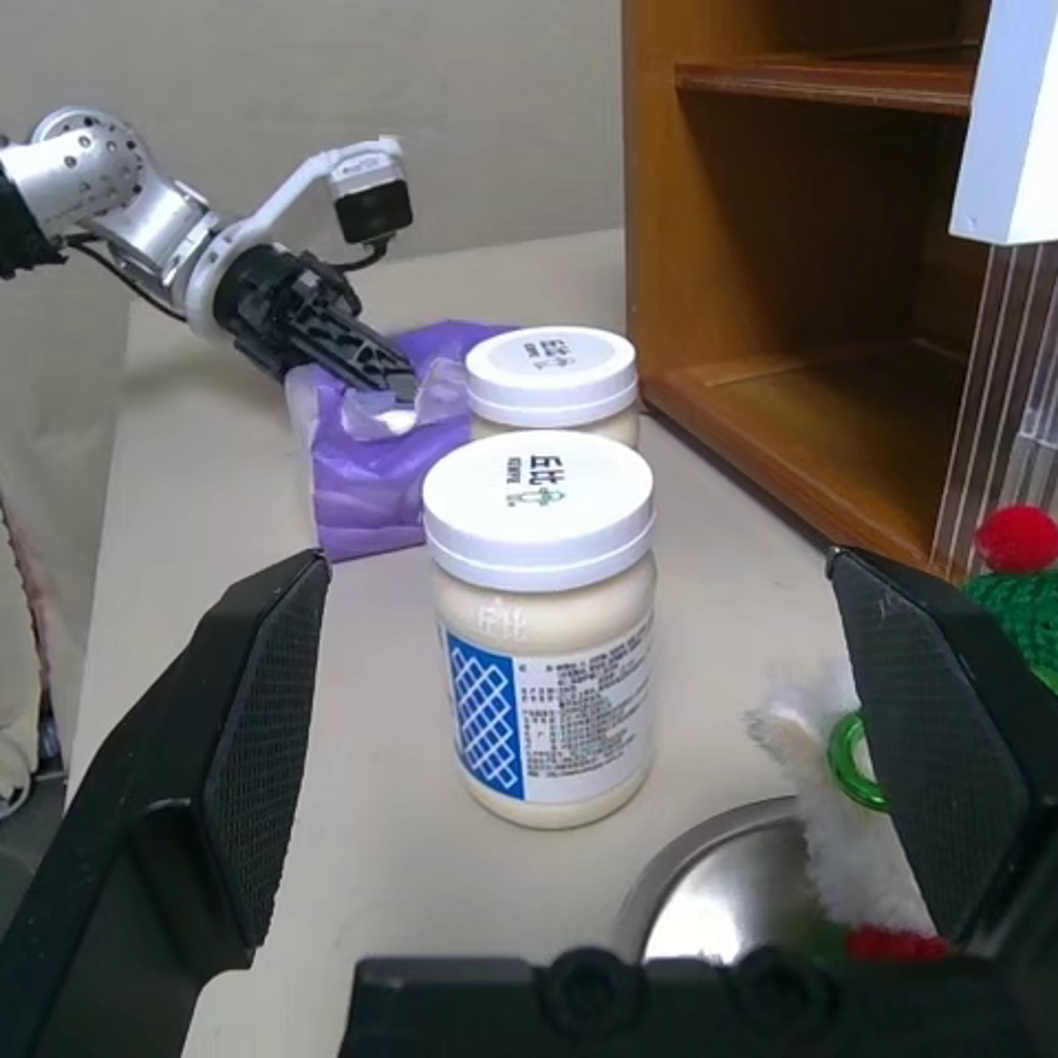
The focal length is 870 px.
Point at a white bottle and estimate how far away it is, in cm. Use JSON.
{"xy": [536, 516], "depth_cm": 20.0}
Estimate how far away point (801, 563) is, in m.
0.336
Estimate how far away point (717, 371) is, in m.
0.440
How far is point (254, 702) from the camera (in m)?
0.079
